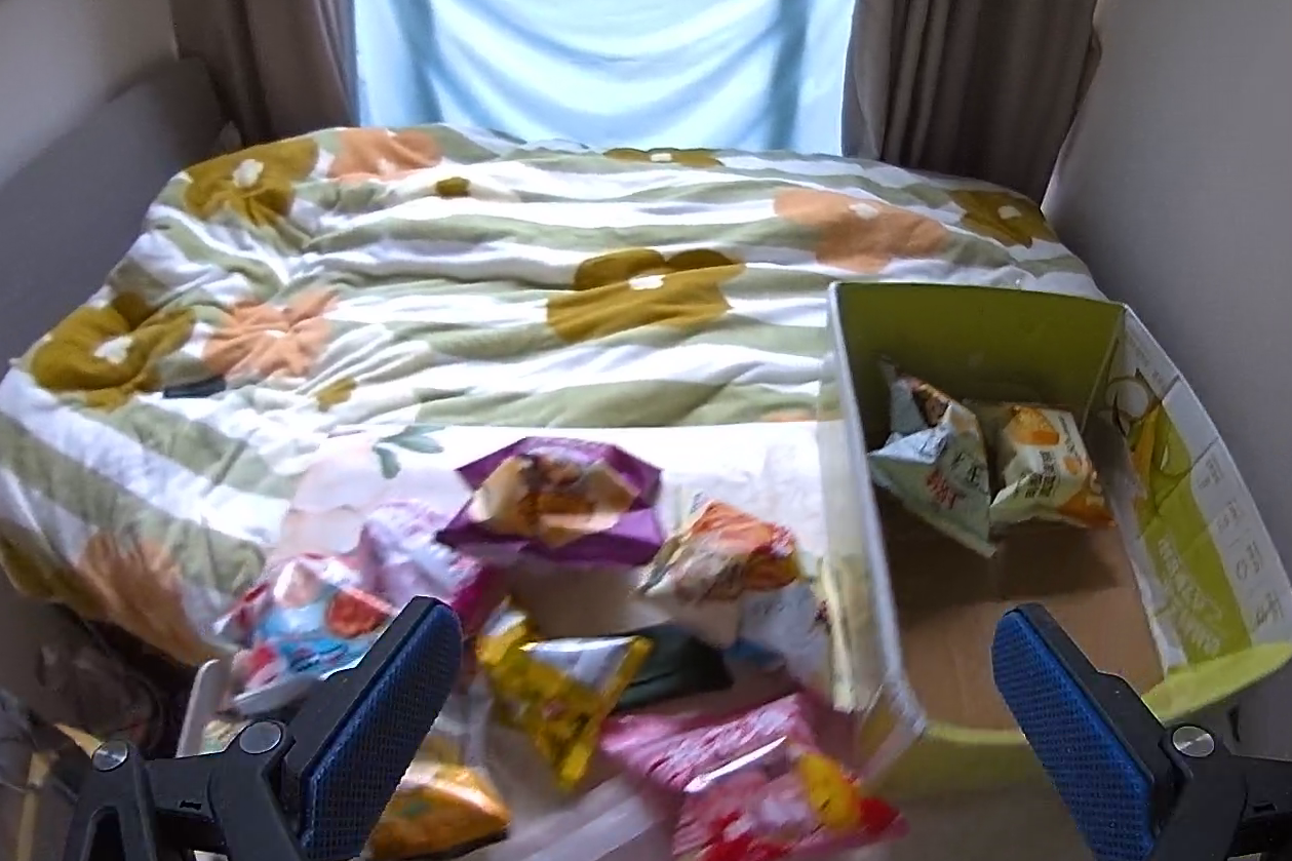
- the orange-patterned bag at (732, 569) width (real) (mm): 75
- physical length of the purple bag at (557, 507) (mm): 116
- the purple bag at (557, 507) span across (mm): 77
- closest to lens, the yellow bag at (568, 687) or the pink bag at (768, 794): pink bag
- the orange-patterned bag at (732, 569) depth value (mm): 332
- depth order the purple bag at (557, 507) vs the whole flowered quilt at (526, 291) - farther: whole flowered quilt
